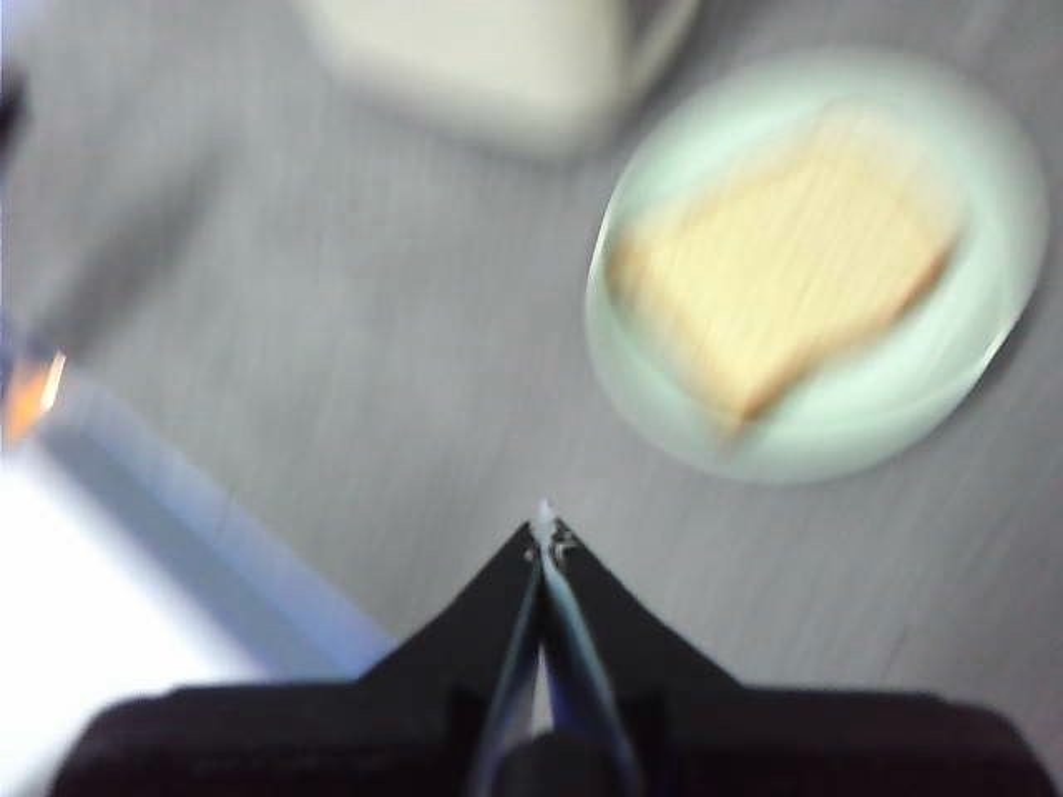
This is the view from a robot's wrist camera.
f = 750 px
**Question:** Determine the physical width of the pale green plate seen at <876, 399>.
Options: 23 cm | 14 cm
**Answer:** 23 cm

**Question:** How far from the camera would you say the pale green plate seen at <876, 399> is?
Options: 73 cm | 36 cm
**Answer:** 36 cm

